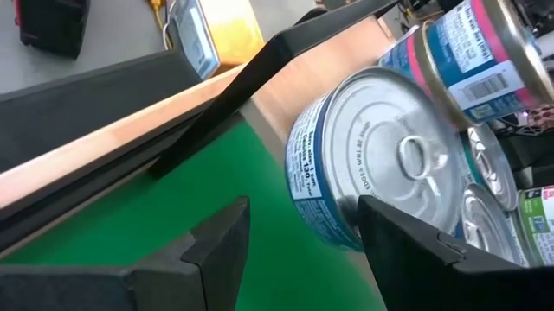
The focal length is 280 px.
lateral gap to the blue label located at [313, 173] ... 0.3 cm right
